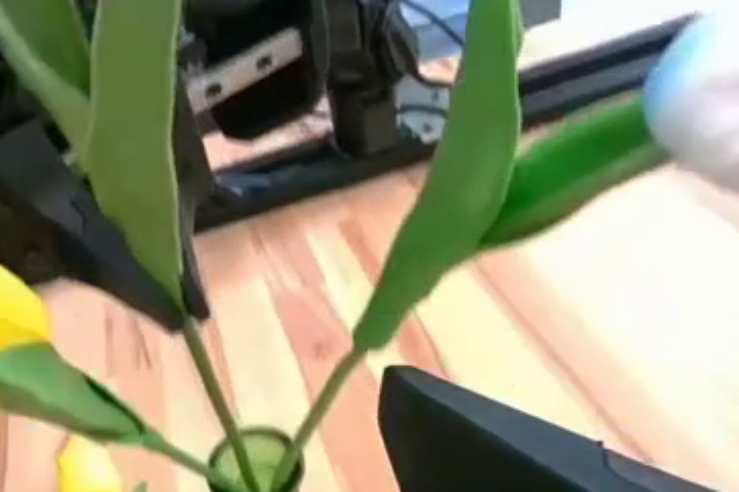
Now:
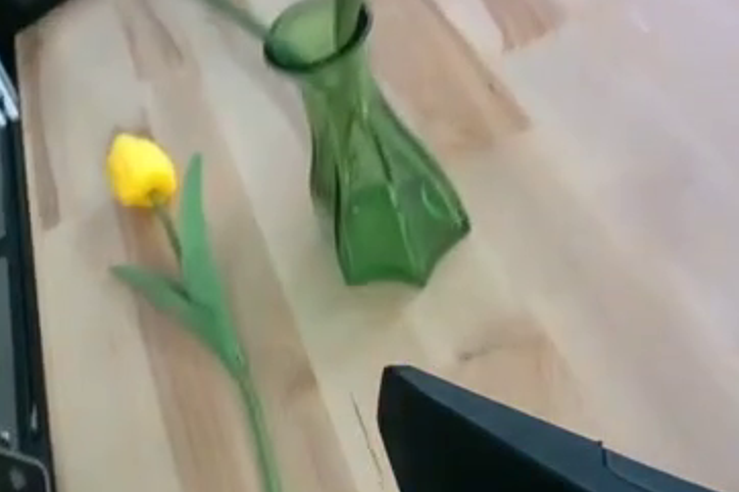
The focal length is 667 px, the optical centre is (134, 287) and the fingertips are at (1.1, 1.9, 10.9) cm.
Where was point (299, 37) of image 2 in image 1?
[245, 460]
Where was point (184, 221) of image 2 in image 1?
out of view
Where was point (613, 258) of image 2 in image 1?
out of view
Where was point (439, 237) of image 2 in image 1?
out of view
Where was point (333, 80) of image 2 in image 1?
out of view
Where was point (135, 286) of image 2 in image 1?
out of view
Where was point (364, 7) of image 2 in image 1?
[299, 460]
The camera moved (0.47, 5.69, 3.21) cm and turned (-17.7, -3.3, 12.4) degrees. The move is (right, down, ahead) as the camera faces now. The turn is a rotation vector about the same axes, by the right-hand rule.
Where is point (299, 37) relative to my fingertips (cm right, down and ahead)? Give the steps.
In image 1: (245, 460)
Lens distortion: small
With the camera's turn undone = (245, 460) rotated by (17.7, 3.3, -12.4) degrees = (294, 221)
Disparity in y = 221 - 37 = 184 px
Pixels from centre = 221 - 287 = -66 px
Depth = (focal length * move down - pixels from centre * move ahead) / disparity = (667 * 5.69 - (-66) * 3.21) / 184 = (3795.23 - (-211.86)) / 184 = 4007.09 / 184 = 21.8 cm
Right of the camera = (x - centre x) * depth / focal length = (299 - 134) * 21.8 / 667 = 5.4 cm
Down from the camera = (y - centre y) * depth / focal length = (37 - 287) * 21.8 / 667 = -8.2 cm
From the fingertips = (right, down, depth) - fingertips = (5.4, -8.2, 21.8) - (1.1, 1.9, 10.9) = (4.3, -10.1, 10.9) cm
Between the fingers? no
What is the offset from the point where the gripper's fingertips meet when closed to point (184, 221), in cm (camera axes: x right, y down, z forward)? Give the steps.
In image 1: out of view, so can't triangulate
Estimated depth: about 36.5 cm
Right of the camera = (x - centre x) * depth / focal length = (184 - 134) * 36.5 / 667 = 2.7 cm
Down from the camera = (y - centre y) * depth / focal length = (221 - 287) * 36.5 / 667 = -3.6 cm
From the fingertips = (right, down, depth) - fingertips = (2.7, -3.6, 36.5) - (1.1, 1.9, 10.9) = (1.6, -5.5, 25.6) cm
Between the fingers? no
